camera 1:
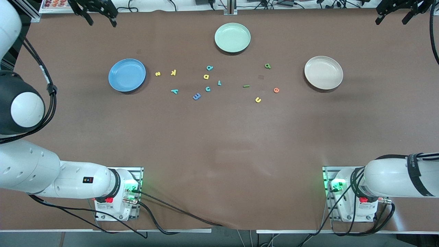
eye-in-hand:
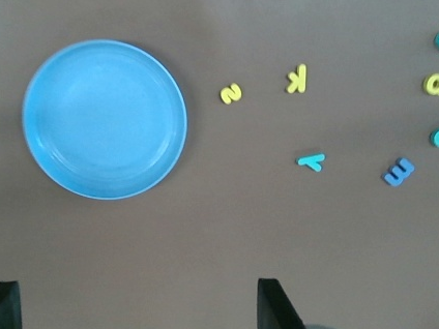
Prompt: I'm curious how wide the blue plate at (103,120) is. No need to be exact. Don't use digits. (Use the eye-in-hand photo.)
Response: two hundred millimetres

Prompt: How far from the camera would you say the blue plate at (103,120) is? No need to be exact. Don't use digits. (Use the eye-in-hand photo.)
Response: five hundred four millimetres

